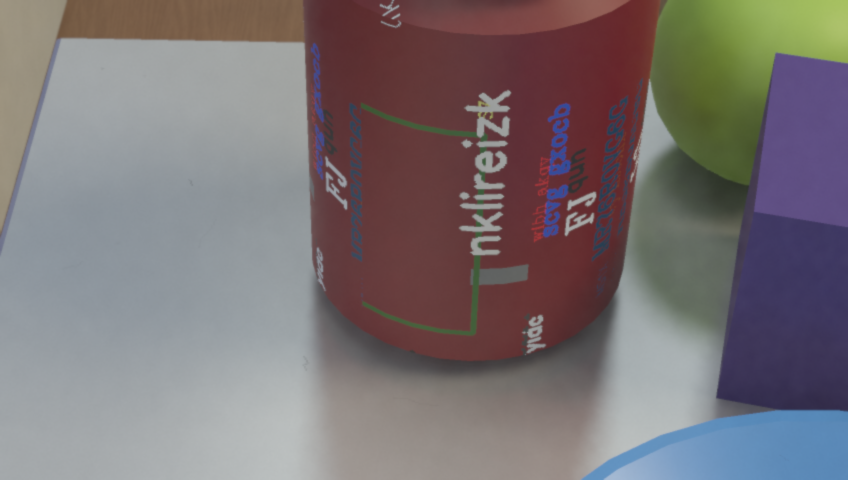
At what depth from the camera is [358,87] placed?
1.122 feet

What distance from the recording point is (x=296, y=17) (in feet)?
6.10

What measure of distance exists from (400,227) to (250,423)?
2.27 inches

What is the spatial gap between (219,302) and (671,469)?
122mm

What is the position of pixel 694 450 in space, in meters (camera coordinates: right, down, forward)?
(0.056, 0.043, 0.345)

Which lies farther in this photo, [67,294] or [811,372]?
[67,294]

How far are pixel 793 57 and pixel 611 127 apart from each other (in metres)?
0.06

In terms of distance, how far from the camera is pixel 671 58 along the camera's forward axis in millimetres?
416

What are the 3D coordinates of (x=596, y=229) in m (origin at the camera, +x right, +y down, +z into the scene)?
(0.038, -0.002, 0.370)

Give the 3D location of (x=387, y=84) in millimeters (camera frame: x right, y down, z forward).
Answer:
(-7, -31, 336)

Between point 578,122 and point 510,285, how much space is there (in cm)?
4.4

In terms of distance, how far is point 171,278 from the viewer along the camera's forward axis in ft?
1.34

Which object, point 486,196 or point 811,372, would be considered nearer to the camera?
point 486,196

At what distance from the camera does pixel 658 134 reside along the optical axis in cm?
45.5

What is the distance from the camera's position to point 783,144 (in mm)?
362

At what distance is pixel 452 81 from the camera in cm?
32.9

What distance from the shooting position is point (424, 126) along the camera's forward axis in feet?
1.11

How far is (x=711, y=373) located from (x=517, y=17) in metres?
0.11

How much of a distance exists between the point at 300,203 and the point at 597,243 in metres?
0.09

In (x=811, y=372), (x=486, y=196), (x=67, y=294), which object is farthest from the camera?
(x=67, y=294)

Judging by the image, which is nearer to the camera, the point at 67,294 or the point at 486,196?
the point at 486,196

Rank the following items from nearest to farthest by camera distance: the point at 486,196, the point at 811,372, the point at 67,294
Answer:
the point at 486,196 → the point at 811,372 → the point at 67,294

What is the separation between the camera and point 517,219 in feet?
1.16
